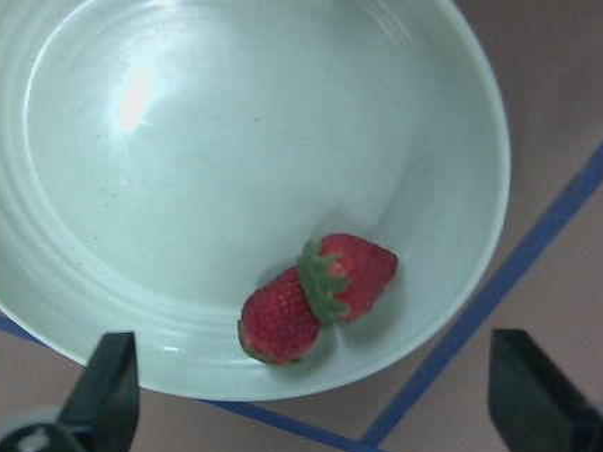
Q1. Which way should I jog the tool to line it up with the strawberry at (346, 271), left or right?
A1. right

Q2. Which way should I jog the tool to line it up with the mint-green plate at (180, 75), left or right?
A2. left

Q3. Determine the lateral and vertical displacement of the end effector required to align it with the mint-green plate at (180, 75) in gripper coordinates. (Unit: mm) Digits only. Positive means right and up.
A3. [-41, 63]

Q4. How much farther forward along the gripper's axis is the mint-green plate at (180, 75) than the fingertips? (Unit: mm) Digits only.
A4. 67

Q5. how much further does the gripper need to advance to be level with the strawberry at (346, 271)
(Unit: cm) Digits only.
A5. 6.3

